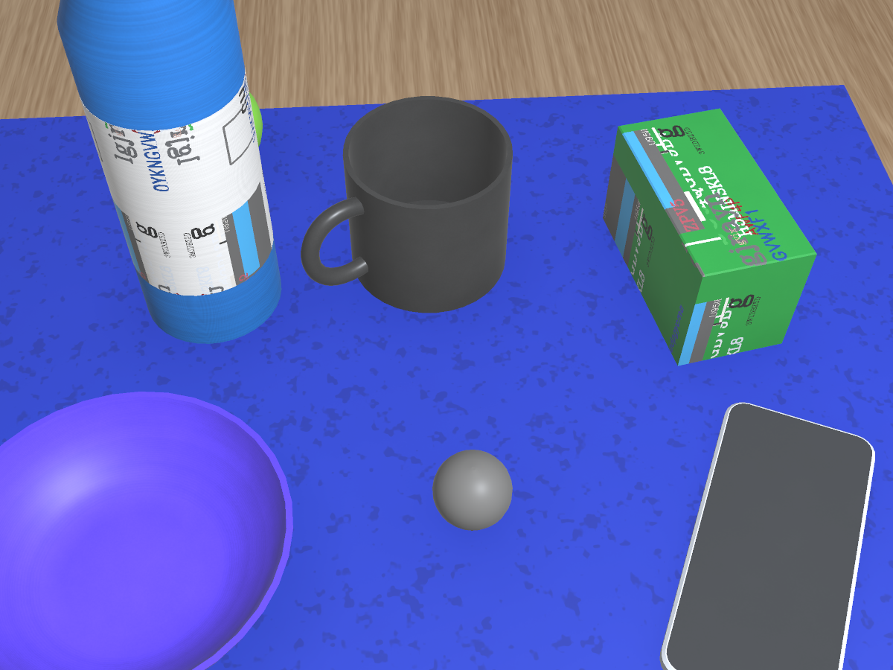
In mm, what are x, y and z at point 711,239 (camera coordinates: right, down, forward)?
(133, -48, 541)

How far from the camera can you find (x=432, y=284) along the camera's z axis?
0.586 m

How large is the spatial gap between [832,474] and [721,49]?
4.741 ft

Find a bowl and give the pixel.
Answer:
(137, 535)

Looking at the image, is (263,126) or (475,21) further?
(475,21)

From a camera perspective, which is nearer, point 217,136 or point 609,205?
point 217,136

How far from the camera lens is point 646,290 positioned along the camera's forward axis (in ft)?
1.984

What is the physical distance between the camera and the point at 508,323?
23.64 inches

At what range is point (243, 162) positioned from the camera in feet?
1.695

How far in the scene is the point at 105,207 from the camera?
25.87 inches

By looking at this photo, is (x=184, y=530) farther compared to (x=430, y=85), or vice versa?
(x=430, y=85)

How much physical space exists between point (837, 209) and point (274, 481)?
38.7 centimetres

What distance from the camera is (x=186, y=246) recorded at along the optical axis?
0.531 metres

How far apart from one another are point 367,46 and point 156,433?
4.641 ft

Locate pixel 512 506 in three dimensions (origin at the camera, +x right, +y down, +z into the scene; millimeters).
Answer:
(32, 84, 526)

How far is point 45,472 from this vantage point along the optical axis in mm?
514

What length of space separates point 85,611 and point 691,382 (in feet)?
1.062

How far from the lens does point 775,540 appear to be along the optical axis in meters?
0.506

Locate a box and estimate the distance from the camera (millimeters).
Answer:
[705,236], 542 millimeters
